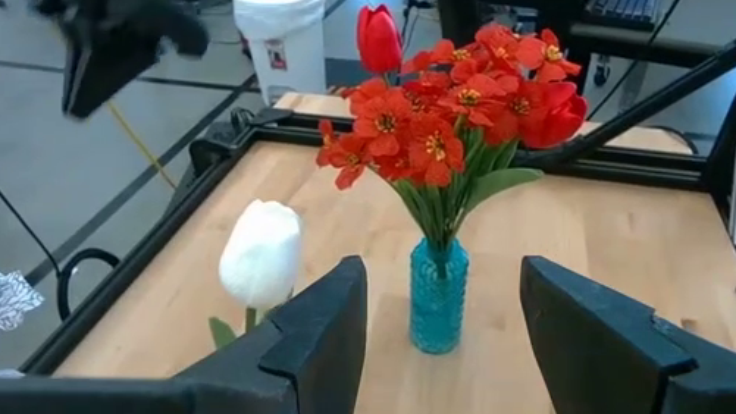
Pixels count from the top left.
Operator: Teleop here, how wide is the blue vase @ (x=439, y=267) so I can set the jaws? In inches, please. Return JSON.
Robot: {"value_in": 1.9}
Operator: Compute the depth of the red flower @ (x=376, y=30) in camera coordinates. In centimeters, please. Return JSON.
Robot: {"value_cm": 32.8}
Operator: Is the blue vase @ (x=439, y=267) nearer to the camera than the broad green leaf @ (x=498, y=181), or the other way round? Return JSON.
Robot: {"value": "broad green leaf"}
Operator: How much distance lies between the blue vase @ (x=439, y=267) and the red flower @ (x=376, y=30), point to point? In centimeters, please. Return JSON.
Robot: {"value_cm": 21.4}
